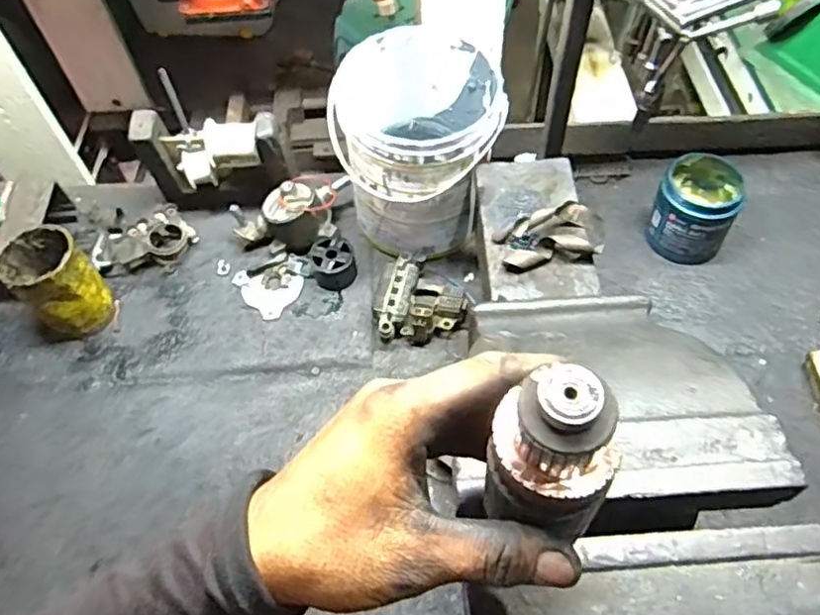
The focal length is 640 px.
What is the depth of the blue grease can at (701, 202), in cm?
77.1
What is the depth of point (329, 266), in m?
0.739
